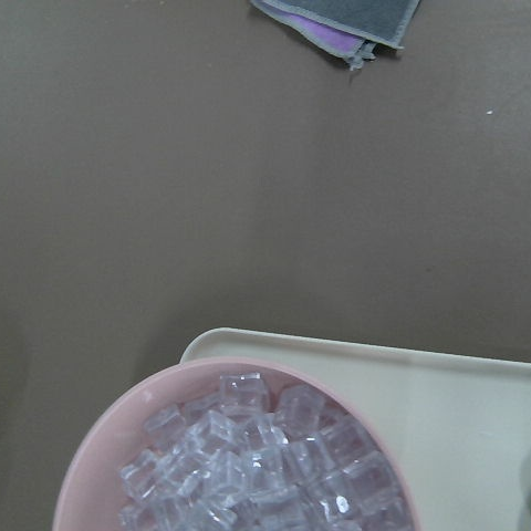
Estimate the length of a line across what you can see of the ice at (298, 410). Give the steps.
Real span ≈ 2.7 cm
Opposite edges: (278, 405), (319, 417)
Apparent span = √((319 - 278)² + (417 - 405)²) = 43 px
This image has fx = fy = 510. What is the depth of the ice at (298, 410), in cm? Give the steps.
Depth = focal length · real span / apparent span = 510 · 2.7 / 43 = 32.0 cm
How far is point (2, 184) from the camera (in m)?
0.442
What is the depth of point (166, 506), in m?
0.306
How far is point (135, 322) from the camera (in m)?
0.399
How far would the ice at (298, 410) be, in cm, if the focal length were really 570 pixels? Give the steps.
Depth = focal length · real span / apparent span = 570 · 2.7 / 43 = 35.8 cm
